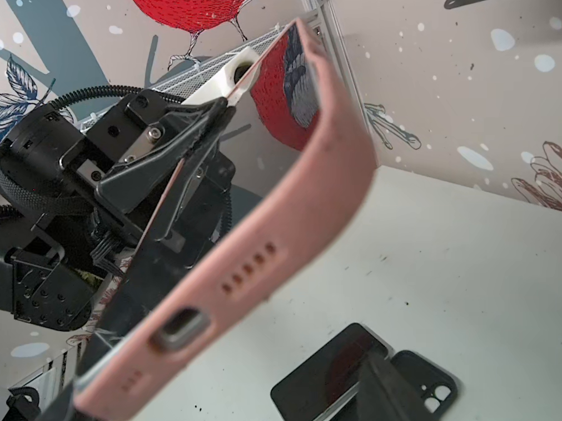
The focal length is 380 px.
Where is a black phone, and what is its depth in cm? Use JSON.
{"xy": [321, 381], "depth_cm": 45.6}
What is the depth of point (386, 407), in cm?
7.6
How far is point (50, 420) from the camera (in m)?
0.071
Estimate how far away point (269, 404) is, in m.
0.470
